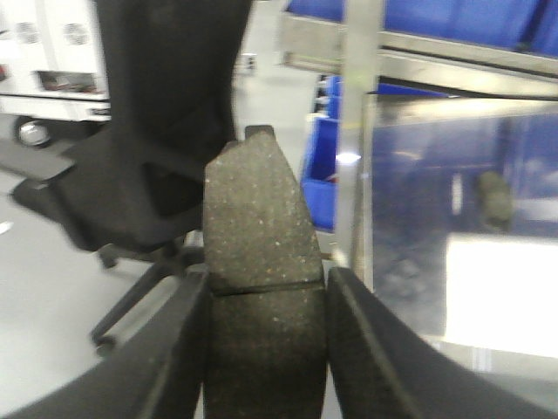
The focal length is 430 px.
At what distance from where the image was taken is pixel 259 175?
0.12 meters

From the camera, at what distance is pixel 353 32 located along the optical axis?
772 millimetres

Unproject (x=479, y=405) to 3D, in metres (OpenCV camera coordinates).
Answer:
(0.029, 0.030, 0.061)

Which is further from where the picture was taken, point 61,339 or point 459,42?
point 61,339

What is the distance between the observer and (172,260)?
130.0 cm

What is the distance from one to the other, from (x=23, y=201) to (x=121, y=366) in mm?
1108

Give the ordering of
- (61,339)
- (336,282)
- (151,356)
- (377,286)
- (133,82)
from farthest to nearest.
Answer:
(61,339), (133,82), (377,286), (336,282), (151,356)

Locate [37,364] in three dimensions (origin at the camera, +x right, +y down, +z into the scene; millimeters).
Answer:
(-642, 482, 1201)

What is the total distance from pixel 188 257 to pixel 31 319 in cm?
50.0

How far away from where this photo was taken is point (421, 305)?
43.2 centimetres

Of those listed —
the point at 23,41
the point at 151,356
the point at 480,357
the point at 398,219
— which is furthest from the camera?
the point at 23,41

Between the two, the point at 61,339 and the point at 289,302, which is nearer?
the point at 289,302

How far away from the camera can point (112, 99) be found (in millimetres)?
730

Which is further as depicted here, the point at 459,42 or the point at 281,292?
the point at 459,42

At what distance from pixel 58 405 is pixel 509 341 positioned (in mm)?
430

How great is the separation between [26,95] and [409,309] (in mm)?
2007

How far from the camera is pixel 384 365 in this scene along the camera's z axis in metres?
0.07

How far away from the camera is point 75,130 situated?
6.740ft

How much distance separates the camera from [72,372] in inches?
46.38

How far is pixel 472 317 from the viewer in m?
0.42

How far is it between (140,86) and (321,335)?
2.386ft

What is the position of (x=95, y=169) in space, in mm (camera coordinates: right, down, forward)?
(-432, -50, 1073)

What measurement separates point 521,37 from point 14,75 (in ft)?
6.54
